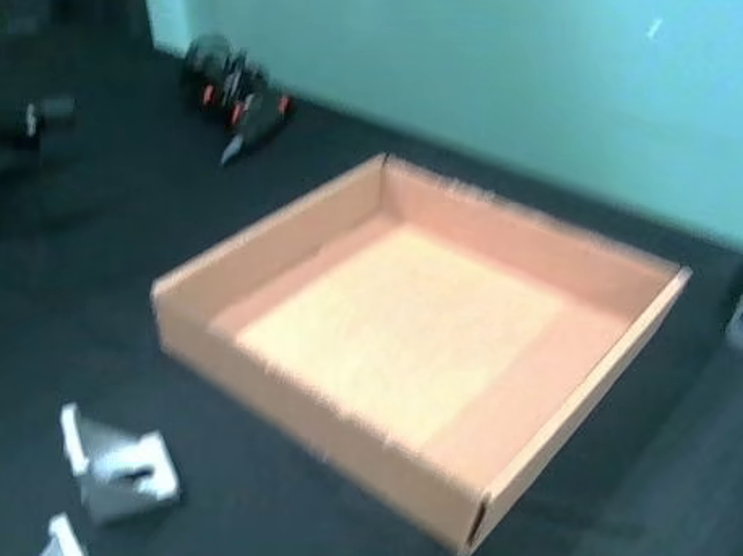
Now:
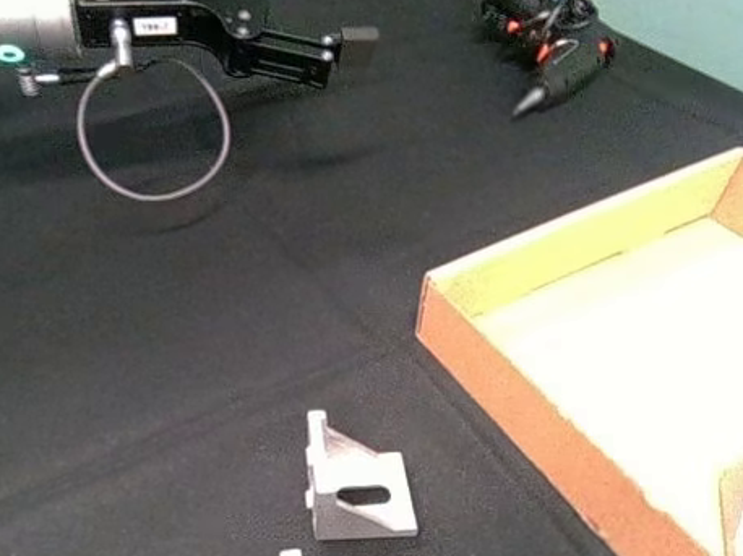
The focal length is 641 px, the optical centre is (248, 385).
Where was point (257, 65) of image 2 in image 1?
out of view
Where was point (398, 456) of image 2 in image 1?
[157, 433]
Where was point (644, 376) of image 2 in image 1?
[344, 335]
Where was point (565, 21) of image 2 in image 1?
[248, 80]
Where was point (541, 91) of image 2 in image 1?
[239, 142]
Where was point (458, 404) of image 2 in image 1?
[203, 389]
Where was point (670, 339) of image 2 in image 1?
[359, 304]
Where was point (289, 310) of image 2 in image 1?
[48, 347]
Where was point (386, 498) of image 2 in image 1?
[152, 474]
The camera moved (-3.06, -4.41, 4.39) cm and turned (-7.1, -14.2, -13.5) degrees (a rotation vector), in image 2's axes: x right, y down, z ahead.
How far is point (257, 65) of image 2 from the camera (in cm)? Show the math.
Match in image 1: out of view, so can't triangulate
Estimated depth ≈ 32.0 cm
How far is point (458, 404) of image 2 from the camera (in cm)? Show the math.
Match in image 1: (203, 389)
Lens distortion: small
Without the rotation = (203, 389) rotated by (7.1, 14.2, 13.5) degrees = (372, 317)
Shift in y = 317 − 404 = -87 px
Pixels from centre = 317 − 385 = -68 px
Depth = (focal length × move down − pixels from centre × move ahead) ÷ shift = (641 × (-4.41) − (-68) × 4.39) ÷ (-87) = (-2826.81 − (-298.52)) ÷ (-87) = -2528.29 ÷ (-87) = 29.1 cm
